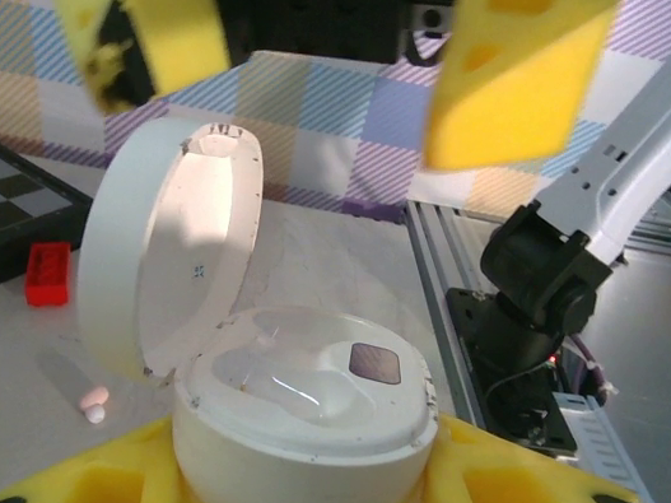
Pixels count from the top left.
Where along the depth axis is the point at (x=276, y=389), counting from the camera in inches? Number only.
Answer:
2.7
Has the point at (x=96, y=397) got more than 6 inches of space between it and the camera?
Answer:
Yes
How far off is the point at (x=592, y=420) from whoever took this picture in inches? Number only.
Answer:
17.7
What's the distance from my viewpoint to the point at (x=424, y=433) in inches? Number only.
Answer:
2.7
